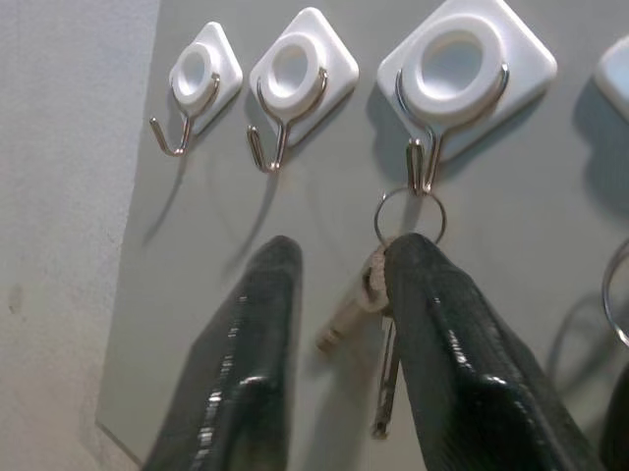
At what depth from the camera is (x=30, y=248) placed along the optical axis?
285mm

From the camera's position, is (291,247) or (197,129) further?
(197,129)

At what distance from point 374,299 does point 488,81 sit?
0.071 meters

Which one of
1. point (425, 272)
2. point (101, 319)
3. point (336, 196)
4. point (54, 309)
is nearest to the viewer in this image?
point (425, 272)

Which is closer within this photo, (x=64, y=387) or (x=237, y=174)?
(x=237, y=174)

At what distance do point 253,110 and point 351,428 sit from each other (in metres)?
0.124

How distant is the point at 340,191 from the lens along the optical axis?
13.7 cm

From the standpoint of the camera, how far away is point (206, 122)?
0.590 feet

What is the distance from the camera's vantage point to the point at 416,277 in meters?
0.078

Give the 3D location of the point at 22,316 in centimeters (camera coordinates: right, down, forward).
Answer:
(-21.3, 6.2, 28.8)

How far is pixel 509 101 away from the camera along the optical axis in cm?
10.7

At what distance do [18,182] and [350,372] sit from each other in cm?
30.9

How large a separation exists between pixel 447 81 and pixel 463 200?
0.036 m

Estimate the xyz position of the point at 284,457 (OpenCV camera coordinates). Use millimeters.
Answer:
(-5, 36, 63)

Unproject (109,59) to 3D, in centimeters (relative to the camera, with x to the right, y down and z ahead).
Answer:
(-12.4, -10.4, 23.8)

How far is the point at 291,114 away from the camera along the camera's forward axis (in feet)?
0.493

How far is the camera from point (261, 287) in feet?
0.242

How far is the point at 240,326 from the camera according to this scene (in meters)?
0.064

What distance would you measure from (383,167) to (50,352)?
0.257 m

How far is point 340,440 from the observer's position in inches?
5.11

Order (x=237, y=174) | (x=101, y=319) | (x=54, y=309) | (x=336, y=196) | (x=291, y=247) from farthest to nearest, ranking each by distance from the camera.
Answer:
1. (x=54, y=309)
2. (x=101, y=319)
3. (x=237, y=174)
4. (x=336, y=196)
5. (x=291, y=247)

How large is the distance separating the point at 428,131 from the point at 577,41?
41 mm
